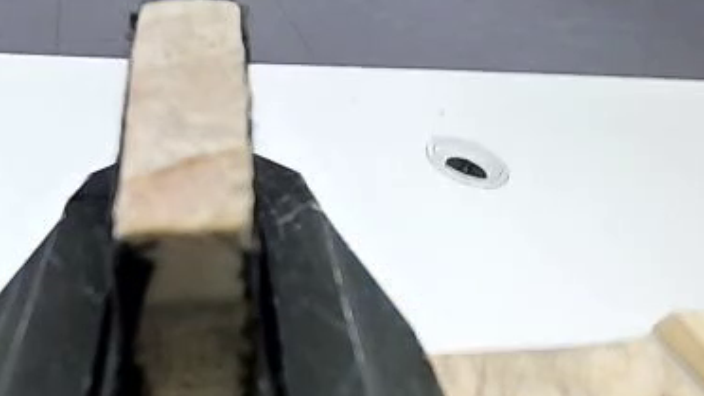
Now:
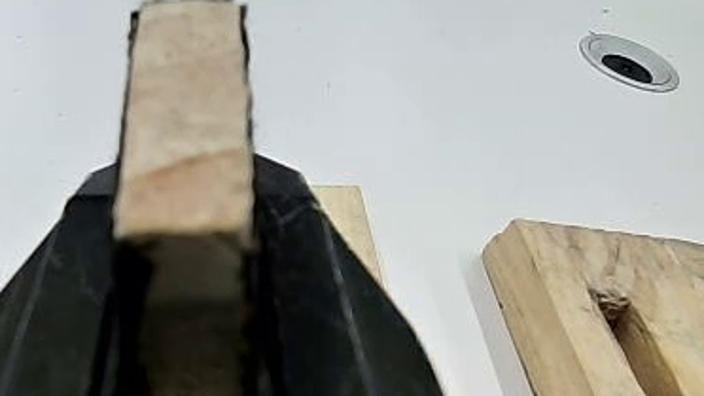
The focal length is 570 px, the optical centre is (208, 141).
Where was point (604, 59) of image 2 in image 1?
[446, 162]
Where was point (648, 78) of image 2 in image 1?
[483, 176]
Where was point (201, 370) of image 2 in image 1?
on the gripper
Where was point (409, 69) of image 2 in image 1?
hidden
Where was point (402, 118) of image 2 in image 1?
hidden
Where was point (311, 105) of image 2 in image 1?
hidden
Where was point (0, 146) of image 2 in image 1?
out of view
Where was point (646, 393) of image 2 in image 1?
out of view
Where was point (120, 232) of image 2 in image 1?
on the gripper
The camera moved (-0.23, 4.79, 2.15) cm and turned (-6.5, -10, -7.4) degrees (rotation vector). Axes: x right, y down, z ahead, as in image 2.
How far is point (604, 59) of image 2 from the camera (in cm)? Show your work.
In image 1: (446, 162)
Lens distortion: small
Corrected for the turn = (446, 162) rotated by (6.5, 10, 7.4) degrees = (572, 136)
Parallax in y = 136 - 59 = 77 px
Pixels from centre = 136 - 141 = -5 px
Depth = (focal length · move down - pixels from centre · move ahead) / parallax = (570 · 4.79 - (-5) · 2.15) / 77 = (2730.3 - (-10.75)) / 77 = 2741.05 / 77 = 35.6 cm
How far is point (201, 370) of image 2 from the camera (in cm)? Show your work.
In image 1: it moves with the camera, so can't triangulate
Estimated depth ≈ 7.0 cm
